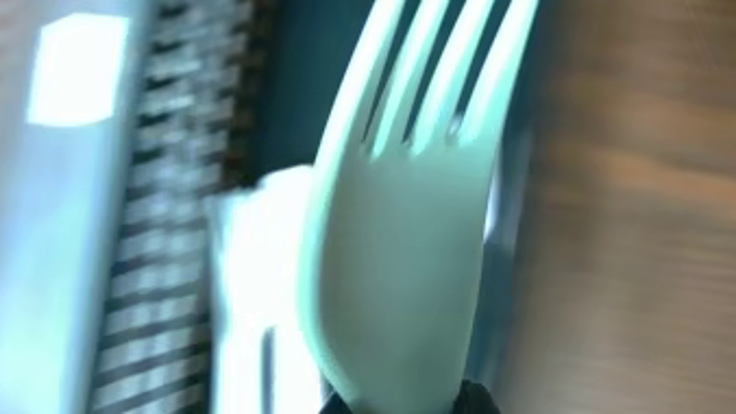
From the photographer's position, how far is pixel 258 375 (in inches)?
11.32

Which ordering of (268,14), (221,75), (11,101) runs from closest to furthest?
1. (221,75)
2. (268,14)
3. (11,101)

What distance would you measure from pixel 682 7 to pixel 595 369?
145 mm

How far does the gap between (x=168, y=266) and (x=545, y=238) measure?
14.2cm

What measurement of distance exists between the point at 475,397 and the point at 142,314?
0.585 feet

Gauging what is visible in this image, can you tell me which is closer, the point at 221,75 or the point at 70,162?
the point at 221,75

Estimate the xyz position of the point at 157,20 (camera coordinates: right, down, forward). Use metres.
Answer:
(-0.066, -0.059, 0.223)

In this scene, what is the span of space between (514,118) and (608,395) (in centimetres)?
11.3

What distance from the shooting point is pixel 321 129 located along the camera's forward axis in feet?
0.958

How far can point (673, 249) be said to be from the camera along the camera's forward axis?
266 millimetres

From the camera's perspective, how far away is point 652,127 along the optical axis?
0.880ft

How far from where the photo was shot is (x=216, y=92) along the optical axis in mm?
261

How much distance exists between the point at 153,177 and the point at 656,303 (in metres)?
0.189

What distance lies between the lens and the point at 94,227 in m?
0.218

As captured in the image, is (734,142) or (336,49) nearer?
(734,142)

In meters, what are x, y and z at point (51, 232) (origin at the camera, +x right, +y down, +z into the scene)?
(-0.142, 0.011, 0.324)

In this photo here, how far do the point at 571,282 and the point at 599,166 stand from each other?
0.153 feet

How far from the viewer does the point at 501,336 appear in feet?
0.918

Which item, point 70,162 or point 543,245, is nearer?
point 543,245

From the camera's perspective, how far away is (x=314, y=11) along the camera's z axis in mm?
294

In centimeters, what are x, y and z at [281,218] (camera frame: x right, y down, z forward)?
(-3.4, 0.5, 28.8)

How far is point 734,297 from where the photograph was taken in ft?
0.854

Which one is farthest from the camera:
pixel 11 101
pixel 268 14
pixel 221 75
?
pixel 11 101
